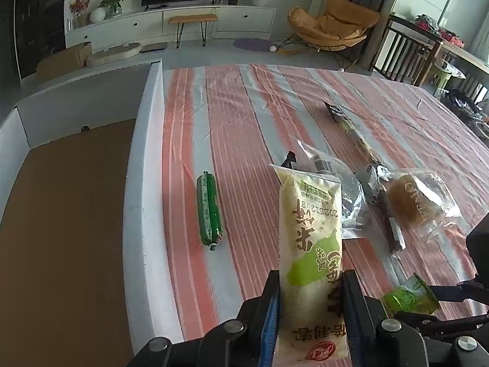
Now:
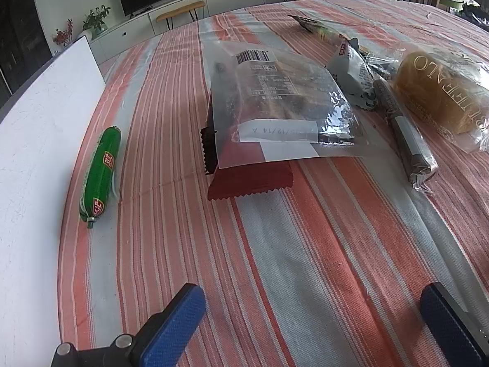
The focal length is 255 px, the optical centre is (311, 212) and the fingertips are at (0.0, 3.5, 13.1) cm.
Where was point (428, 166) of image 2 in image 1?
[401, 247]
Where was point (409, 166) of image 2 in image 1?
[392, 245]
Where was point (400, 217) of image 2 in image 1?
[385, 269]
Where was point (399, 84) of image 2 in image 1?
[392, 191]
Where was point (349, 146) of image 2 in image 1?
[363, 231]
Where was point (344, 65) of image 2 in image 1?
[367, 178]
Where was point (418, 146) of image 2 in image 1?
[398, 236]
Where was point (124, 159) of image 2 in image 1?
[220, 201]
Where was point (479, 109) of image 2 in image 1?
[433, 217]
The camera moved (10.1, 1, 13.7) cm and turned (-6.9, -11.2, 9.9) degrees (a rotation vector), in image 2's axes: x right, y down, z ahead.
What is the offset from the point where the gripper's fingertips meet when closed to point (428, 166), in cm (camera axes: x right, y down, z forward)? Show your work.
Match in image 1: (401, 247)
Lens distortion: noticeable, but triangulation still works here
Without the rotation = (401, 247) rotated by (6.9, 11.2, -9.9) degrees = (464, 196)
Parallax in x = 464 − 428 = 36 px
Pixels from centre = 464 − 311 = 153 px
Depth = (focal length × move right − pixels from centre × move ahead) / parallax = (255 × 10.1 − 153 × 13.7) / 36 = (2575.5 − 2096.1) / 36 = 479.4 / 36 = 13.3 cm
Right of the camera ≈ 6.7 cm
Down from the camera ≈ -2.6 cm
Offset = (right, down, depth) − fingertips = (6.7, -2.6, 13.3) − (0.0, 3.5, 13.1) = (6.7, -6.1, 0.2) cm
If I closed now, would that point be between the fingertips? no
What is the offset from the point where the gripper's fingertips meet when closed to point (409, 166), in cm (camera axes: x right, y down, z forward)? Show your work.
Match in image 1: (392, 245)
Lens distortion: small
Without the rotation = (392, 245) rotated by (6.9, 11.2, -9.9) degrees = (453, 196)
Parallax in x = 453 − 409 = 44 px
Pixels from centre = 453 − 311 = 142 px
Depth = (focal length × move right − pixels from centre × move ahead) / parallax = (255 × 10.1 − 142 × 13.7) / 44 = (2575.5 − 1945.4) / 44 = 630.1 / 44 = 14.3 cm
Right of the camera ≈ 5.9 cm
Down from the camera ≈ -2.8 cm
Offset = (right, down, depth) − fingertips = (5.9, -2.8, 14.3) − (0.0, 3.5, 13.1) = (5.9, -6.3, 1.2) cm
If I closed now, would that point be between the fingertips? no
